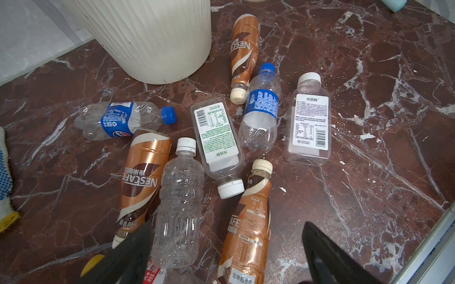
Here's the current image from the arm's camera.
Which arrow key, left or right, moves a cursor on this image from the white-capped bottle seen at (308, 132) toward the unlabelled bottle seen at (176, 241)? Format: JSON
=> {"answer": "left"}
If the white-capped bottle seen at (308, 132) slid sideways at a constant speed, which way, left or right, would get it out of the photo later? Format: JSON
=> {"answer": "left"}
